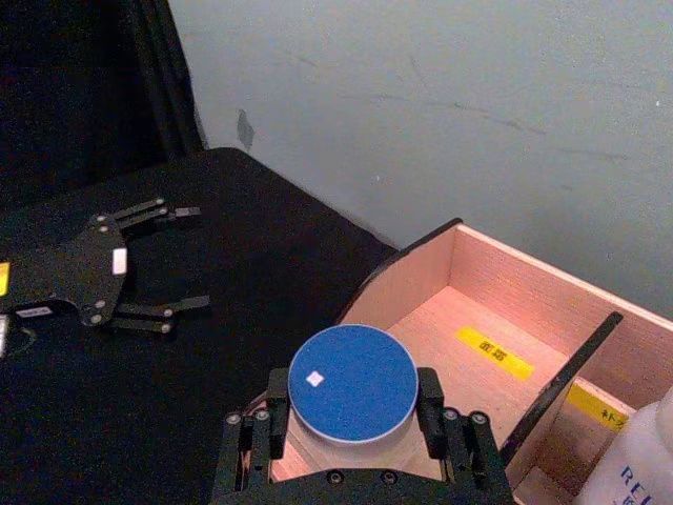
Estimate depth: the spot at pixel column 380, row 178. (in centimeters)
47.0 centimetres
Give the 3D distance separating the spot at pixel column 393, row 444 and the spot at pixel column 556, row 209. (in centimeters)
24.4 centimetres
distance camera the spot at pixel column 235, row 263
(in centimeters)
49.0 centimetres
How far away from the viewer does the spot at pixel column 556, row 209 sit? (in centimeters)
31.1 centimetres
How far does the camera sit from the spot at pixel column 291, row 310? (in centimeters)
42.0 centimetres
